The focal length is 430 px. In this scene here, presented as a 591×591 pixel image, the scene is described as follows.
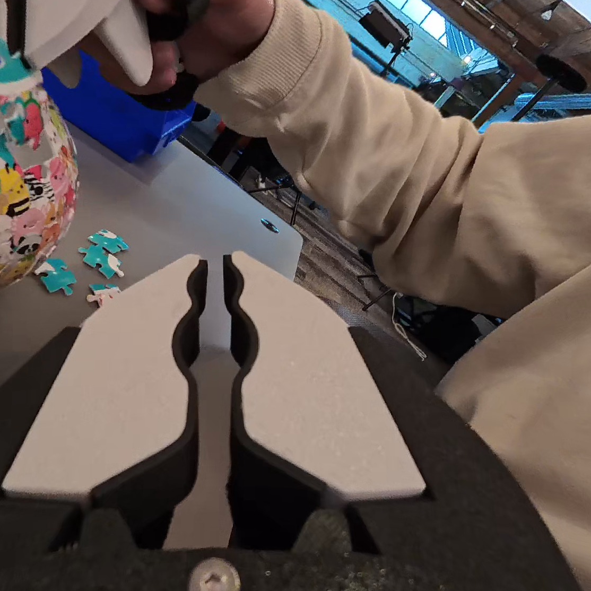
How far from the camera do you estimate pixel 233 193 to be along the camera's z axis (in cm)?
68.3

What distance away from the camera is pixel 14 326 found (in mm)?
224

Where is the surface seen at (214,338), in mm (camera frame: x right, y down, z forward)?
(-70, 36, 352)

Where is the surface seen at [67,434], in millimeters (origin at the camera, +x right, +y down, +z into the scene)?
(-38, 23, 65)

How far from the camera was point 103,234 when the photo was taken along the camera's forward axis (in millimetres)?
347

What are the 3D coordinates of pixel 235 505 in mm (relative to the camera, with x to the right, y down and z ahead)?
(-36, 120, 244)

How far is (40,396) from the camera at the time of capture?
0.233ft

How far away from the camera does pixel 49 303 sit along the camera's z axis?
254 millimetres

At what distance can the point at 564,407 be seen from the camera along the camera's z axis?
0.936 feet

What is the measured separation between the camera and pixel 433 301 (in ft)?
1.371

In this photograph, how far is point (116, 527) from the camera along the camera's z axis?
5.5cm

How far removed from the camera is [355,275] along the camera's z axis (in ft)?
11.283
